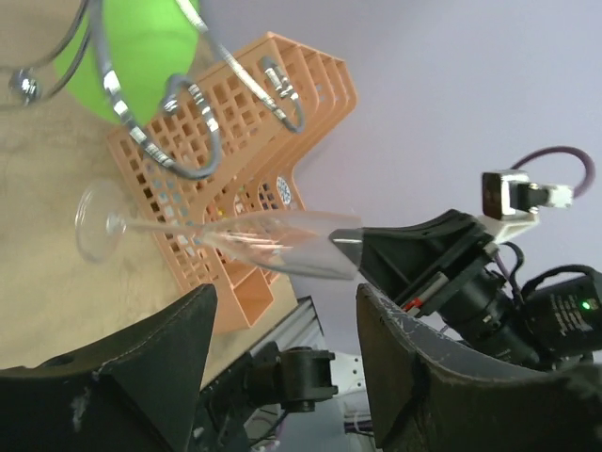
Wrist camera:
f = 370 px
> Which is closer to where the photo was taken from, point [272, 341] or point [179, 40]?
point [179, 40]
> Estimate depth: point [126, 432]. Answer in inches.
2.8 inches
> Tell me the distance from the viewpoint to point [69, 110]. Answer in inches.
18.0 inches
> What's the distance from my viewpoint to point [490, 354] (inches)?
12.2 inches
